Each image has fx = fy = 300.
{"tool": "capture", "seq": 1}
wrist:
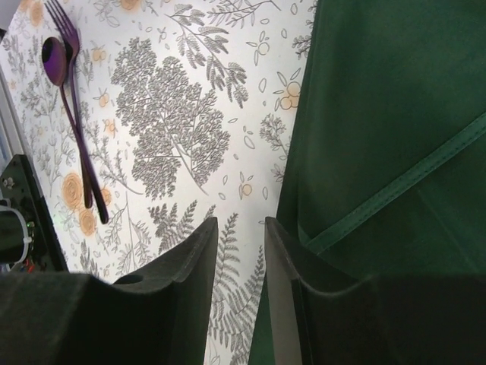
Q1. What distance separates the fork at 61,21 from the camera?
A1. 31.0cm or so.

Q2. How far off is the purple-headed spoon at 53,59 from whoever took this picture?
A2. Depth: 31.4cm.

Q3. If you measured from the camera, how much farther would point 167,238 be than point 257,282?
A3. That's about 4.2cm.

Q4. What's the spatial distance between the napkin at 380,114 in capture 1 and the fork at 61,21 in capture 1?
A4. Roughly 33.3cm.

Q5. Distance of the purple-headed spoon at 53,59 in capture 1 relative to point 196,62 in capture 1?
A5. About 19.3cm, straight-line.

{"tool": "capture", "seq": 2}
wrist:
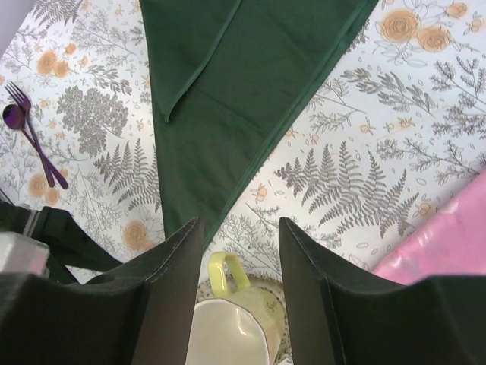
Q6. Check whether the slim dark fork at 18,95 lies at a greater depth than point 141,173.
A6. Yes

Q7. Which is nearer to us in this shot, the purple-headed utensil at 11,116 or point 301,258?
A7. It looks like point 301,258 is nearer.

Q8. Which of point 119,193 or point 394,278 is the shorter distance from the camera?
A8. That's point 394,278.

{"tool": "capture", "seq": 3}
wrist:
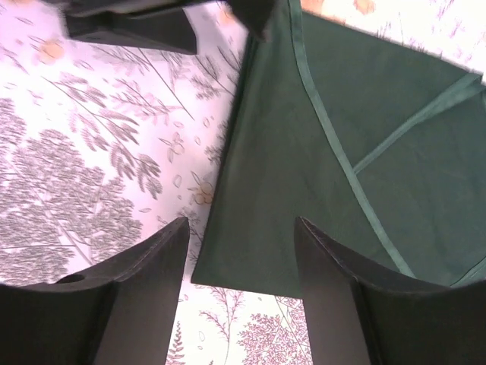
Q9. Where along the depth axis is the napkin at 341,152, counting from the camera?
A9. The camera is 25.1cm from the napkin at 341,152.

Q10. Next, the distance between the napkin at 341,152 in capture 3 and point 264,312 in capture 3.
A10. They're about 14.7cm apart.

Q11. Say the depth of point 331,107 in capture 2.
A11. It's 35.7cm away.

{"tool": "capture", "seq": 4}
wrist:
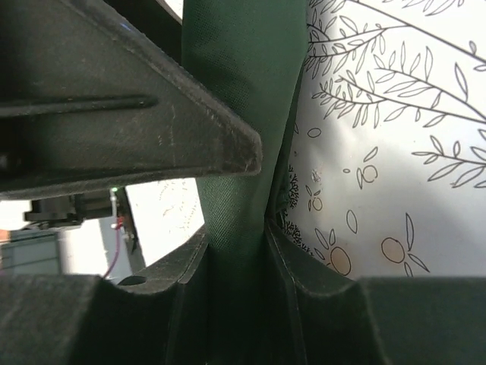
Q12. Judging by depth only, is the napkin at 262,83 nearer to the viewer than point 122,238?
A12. Yes

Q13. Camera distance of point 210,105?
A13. Approximately 8.1cm.

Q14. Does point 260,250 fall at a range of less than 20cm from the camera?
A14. Yes

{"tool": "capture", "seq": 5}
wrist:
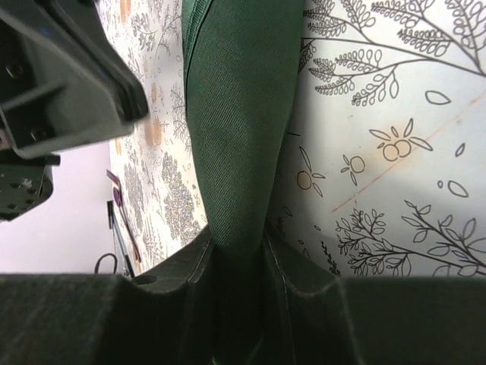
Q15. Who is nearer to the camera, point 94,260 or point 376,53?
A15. That would be point 376,53.

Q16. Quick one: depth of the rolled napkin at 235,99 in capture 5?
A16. Around 10.0cm.

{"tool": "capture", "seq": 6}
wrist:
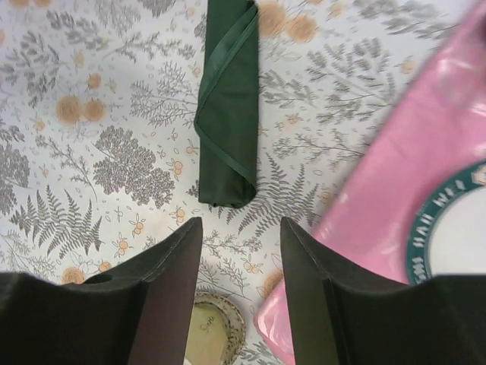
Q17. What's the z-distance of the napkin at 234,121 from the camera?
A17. I'd estimate 32.3cm.

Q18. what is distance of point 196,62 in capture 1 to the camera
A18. Roughly 22.6cm.

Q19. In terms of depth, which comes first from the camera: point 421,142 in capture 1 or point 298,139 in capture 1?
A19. That would be point 421,142 in capture 1.

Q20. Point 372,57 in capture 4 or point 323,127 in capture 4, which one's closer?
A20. Point 372,57 in capture 4 sits closer.

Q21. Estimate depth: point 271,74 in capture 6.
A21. About 34.4cm.

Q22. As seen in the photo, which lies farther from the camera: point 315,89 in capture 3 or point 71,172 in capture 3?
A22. Point 315,89 in capture 3 is more distant.

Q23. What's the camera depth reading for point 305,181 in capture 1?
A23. I'd say 17.9cm.

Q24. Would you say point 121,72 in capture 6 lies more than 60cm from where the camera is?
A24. No

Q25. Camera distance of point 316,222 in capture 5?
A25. 12.0cm.

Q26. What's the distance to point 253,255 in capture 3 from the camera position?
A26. The depth is 23.8cm.

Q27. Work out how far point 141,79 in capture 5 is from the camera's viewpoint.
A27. I'd say 34.6cm.

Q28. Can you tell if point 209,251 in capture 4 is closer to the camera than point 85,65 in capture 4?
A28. No

